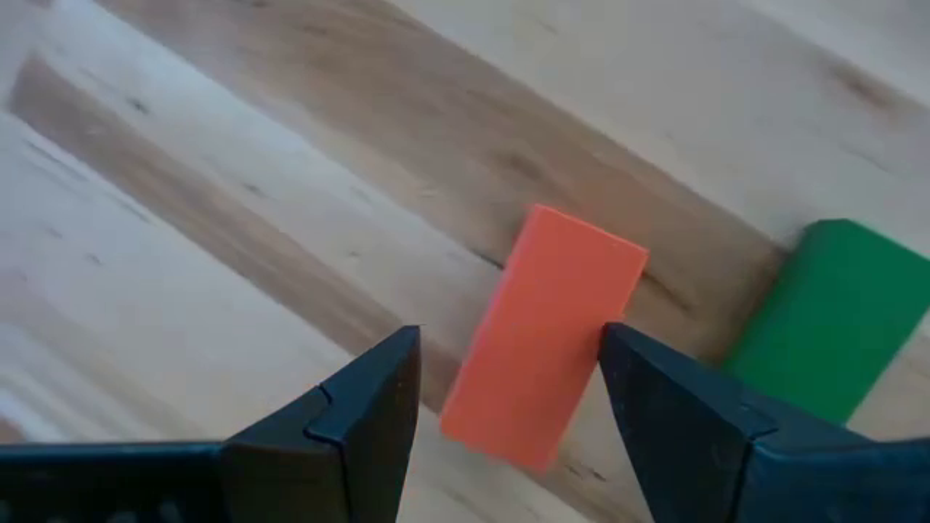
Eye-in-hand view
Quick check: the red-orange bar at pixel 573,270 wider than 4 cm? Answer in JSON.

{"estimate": false}

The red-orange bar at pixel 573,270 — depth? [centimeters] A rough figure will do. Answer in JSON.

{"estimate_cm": 11}

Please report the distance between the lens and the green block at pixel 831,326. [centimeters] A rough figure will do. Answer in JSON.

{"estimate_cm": 11}

